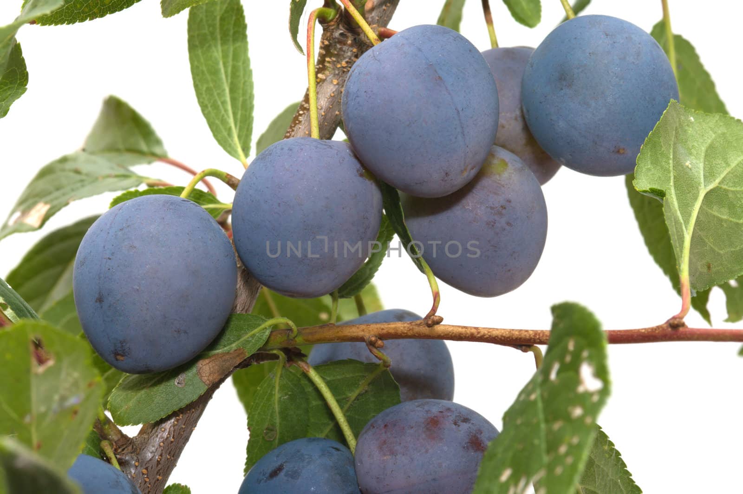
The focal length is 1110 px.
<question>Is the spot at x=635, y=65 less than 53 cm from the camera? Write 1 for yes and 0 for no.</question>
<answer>1</answer>
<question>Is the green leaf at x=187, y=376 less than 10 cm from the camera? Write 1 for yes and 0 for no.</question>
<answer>0</answer>
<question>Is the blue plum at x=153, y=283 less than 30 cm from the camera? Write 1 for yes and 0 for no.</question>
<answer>1</answer>
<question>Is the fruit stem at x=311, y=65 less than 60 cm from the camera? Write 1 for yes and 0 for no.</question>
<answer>1</answer>
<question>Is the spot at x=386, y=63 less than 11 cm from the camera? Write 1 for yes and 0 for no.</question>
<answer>0</answer>
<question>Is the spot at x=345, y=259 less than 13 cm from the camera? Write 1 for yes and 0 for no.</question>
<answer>0</answer>
